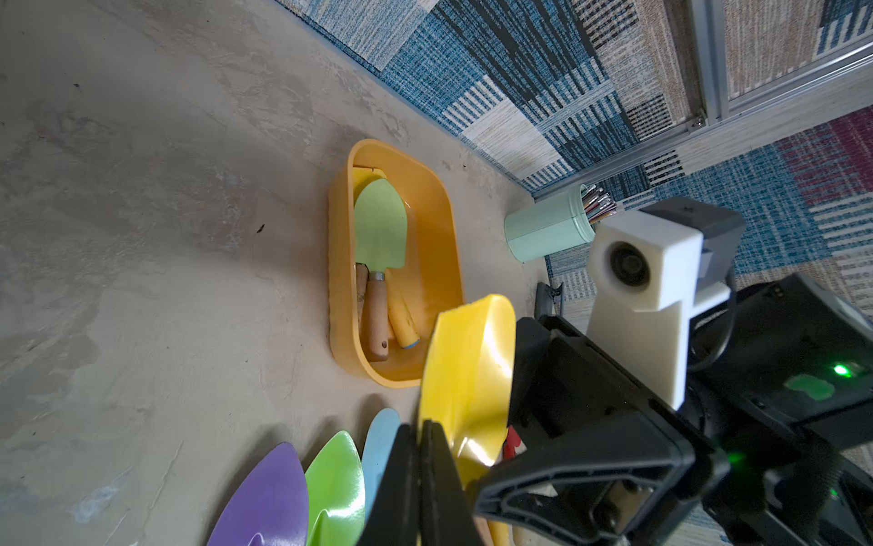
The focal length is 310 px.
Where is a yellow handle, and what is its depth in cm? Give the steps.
Location: (398, 311)
Edge pixels: (385, 282), (411, 346)
Size in pixels = sqrt((411 - 385)^2 + (346 - 282)^2) = 69 px
Physical size: about 7.4 cm
Distance = focal length * physical size / size in pixels = 310 * 7.4 / 69 = 33.2 cm
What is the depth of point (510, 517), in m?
0.12
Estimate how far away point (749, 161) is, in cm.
59.5
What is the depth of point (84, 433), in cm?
18.2
